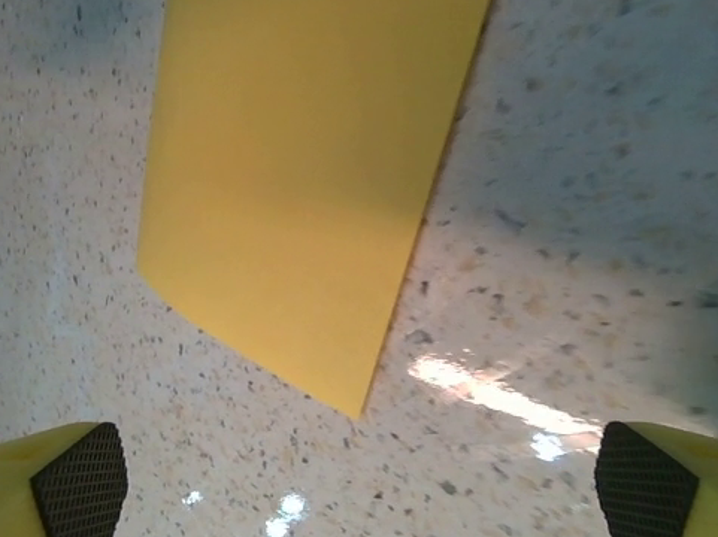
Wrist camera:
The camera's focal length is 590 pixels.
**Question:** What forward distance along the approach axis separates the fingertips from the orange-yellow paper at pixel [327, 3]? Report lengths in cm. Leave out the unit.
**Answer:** 7.9

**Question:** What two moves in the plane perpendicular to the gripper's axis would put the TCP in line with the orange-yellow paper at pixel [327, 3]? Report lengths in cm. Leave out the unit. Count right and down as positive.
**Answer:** [-0.7, -6.0]

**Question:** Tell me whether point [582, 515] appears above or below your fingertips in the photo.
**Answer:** below

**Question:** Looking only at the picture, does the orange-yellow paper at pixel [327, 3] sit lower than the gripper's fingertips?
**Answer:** no

